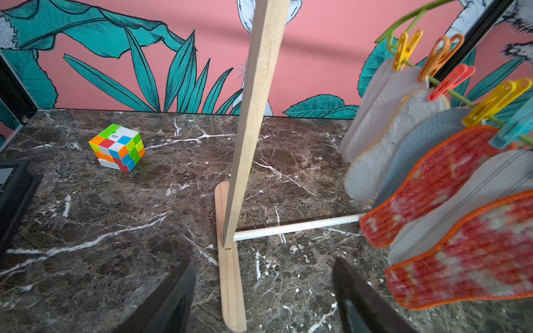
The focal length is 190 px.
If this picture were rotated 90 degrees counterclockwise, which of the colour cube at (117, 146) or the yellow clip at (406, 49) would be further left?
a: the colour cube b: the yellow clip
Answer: b
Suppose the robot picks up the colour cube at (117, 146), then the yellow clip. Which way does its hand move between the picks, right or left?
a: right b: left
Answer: a
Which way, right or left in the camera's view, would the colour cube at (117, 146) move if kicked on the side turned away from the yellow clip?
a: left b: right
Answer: b
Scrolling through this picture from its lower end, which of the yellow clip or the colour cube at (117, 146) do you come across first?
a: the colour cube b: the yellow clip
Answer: a
